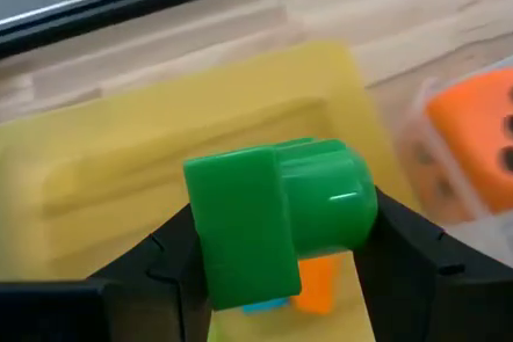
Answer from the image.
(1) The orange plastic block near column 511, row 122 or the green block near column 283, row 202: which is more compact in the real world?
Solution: the green block
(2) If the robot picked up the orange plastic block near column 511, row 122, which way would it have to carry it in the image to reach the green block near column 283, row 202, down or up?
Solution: down
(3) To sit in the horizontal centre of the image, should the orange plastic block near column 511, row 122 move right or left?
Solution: left
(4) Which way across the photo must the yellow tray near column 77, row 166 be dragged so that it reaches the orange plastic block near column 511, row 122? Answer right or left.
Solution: right
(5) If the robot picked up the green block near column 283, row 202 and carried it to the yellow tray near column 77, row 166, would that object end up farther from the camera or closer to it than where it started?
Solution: farther
